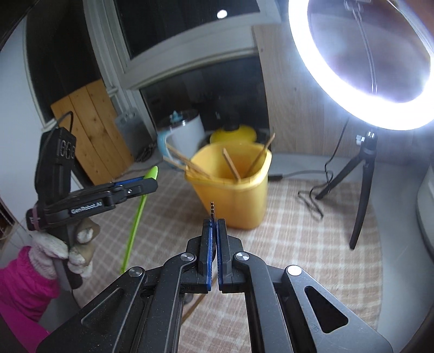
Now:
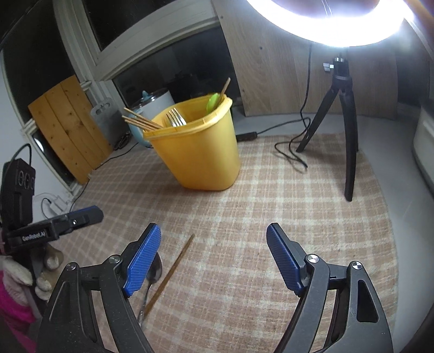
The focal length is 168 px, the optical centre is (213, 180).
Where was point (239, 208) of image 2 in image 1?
[263, 248]
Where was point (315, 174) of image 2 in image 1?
[328, 223]
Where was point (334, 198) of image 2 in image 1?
[340, 246]
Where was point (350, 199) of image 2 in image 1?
[353, 248]
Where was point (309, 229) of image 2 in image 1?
[317, 271]
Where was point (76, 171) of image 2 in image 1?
[96, 179]
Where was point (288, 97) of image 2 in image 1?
[313, 140]
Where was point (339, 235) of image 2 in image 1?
[339, 277]
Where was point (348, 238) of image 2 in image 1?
[345, 280]
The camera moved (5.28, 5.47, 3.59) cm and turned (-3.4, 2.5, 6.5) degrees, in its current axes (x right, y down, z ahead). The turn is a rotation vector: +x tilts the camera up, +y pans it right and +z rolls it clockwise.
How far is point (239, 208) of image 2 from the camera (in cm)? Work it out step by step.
Same point in image 1: (263, 248)
Lens distortion: too large to triangulate
Estimated depth ≈ 25.9 cm
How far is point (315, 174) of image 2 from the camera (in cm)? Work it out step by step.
Same point in image 1: (328, 223)
Lens distortion: too large to triangulate
Estimated depth ≈ 25.3 cm
